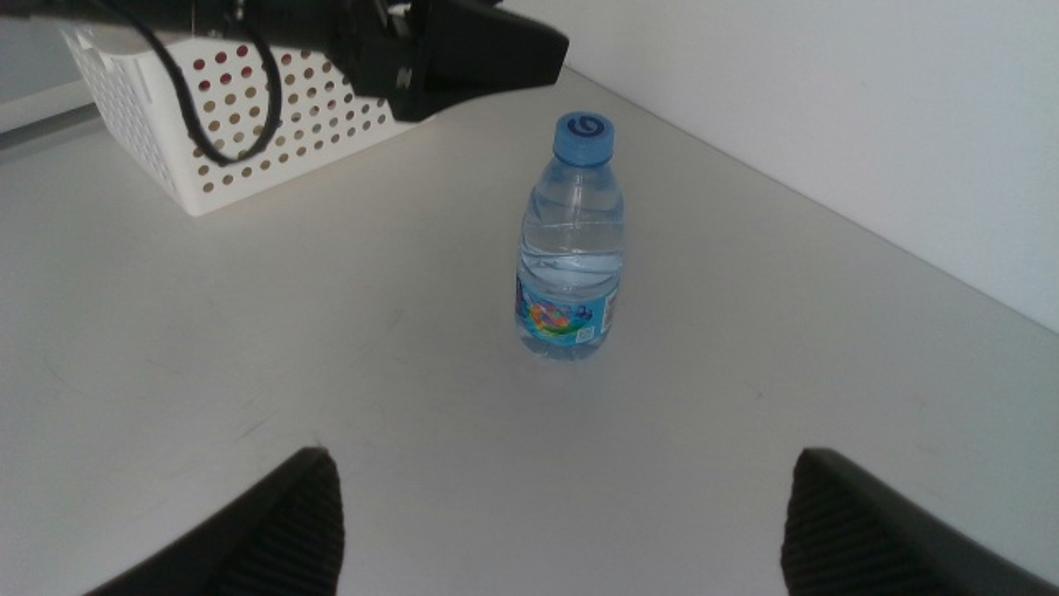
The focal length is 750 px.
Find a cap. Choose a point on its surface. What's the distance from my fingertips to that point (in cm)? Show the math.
Where the fingertips would meet: at (570, 496), depth ≈ 11.9 cm
Cap: at (583, 148), depth ≈ 39.4 cm
Ahead = object depth - fingertip depth = 39.4 - 11.9 = 27.5 cm
Right of the fingertips ≈ 2.2 cm
Down from the fingertips ≈ -11.0 cm
Total distance = sqrt(ahead^2 + right^2 + down^2) = sqrt(27.5^2 + 2.2^2 + (-11.0)^2) = 29.7 cm
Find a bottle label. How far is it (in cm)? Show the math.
Location: (568, 323)
Edge pixels: (517, 309), (611, 318)
Size in pixels = sqrt((611 - 517)^2 + (318 - 309)^2) = 94 px
Real size ≈ 6.0 cm
Depth = focal length * real size / size in pixels = 750 * 6.0 / 94 = 47.9 cm
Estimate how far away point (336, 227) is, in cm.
59.1
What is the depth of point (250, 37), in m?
0.285
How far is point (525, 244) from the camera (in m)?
0.446
